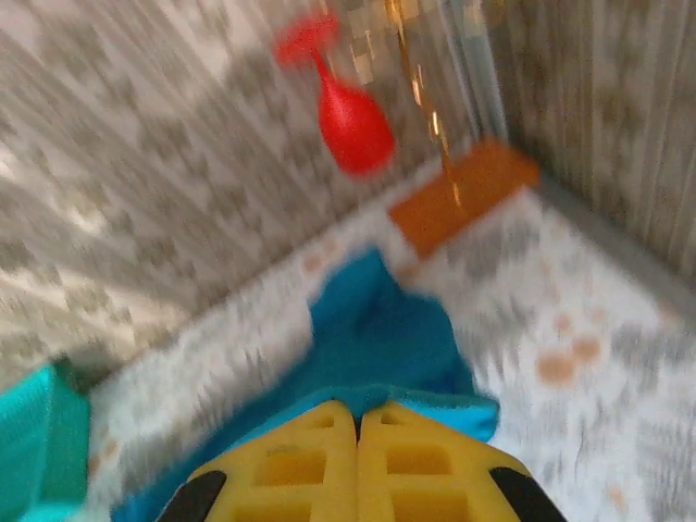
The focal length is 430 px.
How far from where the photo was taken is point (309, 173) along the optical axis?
0.680 m

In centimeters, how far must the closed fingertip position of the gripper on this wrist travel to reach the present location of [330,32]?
40.5

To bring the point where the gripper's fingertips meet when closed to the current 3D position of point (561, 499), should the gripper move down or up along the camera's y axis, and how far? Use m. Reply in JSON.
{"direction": "down", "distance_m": 0.200}

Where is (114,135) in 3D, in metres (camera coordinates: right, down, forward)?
(-0.301, -0.159, 0.536)

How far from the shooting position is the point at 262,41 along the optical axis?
0.527 m

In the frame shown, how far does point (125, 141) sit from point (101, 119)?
0.038m

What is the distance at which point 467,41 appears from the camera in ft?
1.954

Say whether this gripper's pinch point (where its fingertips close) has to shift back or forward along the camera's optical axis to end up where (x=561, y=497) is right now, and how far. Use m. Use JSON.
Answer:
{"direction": "forward", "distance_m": 0.321}

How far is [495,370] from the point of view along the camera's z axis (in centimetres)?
50.7

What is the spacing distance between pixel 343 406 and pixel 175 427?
0.688 meters

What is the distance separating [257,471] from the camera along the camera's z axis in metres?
0.065

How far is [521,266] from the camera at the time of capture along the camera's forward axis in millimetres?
564

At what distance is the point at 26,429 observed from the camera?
78.0cm

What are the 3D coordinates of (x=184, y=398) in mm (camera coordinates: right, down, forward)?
(-274, 227, 694)

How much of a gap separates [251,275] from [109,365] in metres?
0.323

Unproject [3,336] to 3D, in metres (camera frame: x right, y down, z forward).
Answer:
(-0.553, 0.121, 0.668)

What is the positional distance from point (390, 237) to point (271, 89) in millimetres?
284

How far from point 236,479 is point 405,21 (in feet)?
1.625

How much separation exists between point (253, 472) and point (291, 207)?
0.661 m

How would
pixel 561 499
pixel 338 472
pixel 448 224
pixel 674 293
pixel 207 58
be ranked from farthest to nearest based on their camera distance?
pixel 448 224 > pixel 207 58 > pixel 674 293 > pixel 561 499 > pixel 338 472

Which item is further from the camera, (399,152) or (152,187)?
(399,152)

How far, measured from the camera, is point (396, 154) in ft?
2.349

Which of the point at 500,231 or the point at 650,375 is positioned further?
the point at 500,231

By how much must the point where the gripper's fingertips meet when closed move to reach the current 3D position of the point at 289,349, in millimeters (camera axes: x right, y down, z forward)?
(-96, 101, 562)

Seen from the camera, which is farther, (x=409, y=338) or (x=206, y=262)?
(x=206, y=262)

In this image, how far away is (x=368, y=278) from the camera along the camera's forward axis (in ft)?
2.096

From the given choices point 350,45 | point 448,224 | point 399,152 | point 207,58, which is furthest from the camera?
point 399,152
